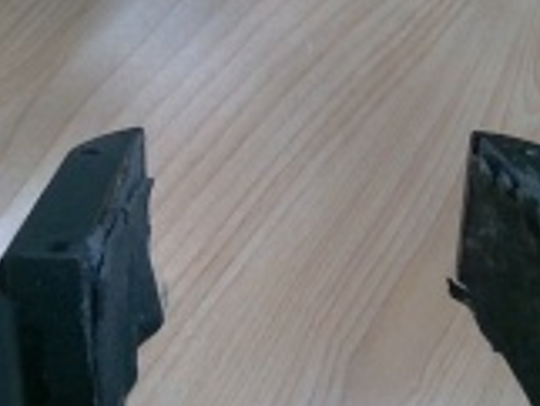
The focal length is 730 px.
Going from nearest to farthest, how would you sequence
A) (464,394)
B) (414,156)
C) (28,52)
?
(28,52), (464,394), (414,156)

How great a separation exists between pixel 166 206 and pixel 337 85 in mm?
82

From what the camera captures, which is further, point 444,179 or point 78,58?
point 444,179

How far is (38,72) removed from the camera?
20.4 cm

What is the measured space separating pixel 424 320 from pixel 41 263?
0.176 metres

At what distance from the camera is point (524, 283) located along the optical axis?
92 millimetres

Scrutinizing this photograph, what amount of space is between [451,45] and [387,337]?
12.6 cm

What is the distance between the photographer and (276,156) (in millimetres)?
230

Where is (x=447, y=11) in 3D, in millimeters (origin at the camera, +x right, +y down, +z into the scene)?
(71, -77, 294)

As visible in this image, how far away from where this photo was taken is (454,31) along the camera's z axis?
291 mm

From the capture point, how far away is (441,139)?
0.264 meters

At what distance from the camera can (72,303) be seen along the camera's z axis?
2.93 inches

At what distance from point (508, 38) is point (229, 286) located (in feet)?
0.572

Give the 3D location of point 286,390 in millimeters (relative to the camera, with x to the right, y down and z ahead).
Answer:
(4, 51, 201)

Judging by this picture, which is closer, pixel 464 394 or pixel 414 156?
pixel 464 394

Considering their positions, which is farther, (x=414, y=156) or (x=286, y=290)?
(x=414, y=156)

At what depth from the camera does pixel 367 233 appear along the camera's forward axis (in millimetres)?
234

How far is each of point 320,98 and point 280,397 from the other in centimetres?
10.1

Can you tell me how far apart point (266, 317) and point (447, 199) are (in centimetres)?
8.5

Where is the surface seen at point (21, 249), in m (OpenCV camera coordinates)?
(-0.026, 0.005, 0.074)

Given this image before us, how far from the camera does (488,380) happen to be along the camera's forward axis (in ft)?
0.763

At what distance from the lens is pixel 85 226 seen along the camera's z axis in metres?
0.079

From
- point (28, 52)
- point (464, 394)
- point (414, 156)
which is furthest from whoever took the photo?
point (414, 156)
